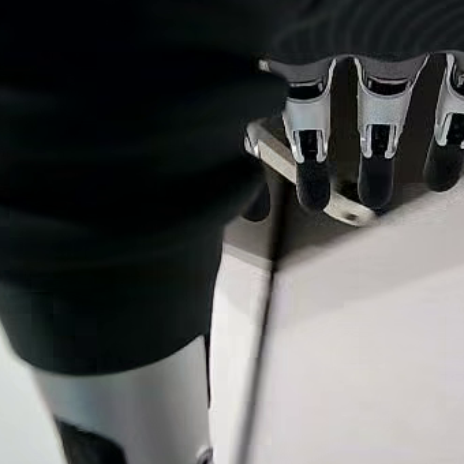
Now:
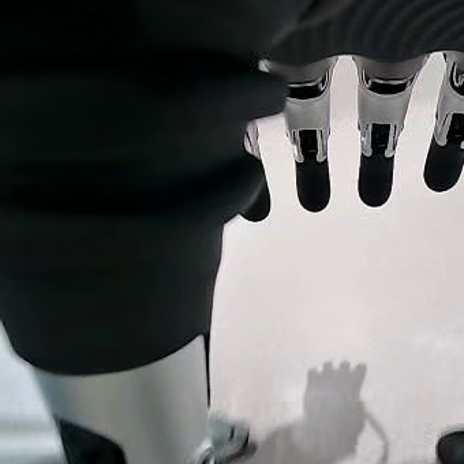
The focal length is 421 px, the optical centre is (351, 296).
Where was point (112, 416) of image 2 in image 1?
on the gripper
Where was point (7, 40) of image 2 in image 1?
on the gripper
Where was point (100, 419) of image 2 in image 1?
on the gripper
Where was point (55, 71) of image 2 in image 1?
on the gripper
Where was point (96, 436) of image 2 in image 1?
on the gripper
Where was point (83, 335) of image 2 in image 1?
on the gripper
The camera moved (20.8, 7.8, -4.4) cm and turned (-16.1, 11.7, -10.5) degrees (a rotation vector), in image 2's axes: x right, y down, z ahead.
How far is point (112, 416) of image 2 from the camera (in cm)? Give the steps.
Match in image 1: it moves with the camera, so can't triangulate
Depth ≈ 6.0 cm
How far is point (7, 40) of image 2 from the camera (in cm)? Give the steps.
Match in image 1: it moves with the camera, so can't triangulate
Depth ≈ 3.7 cm
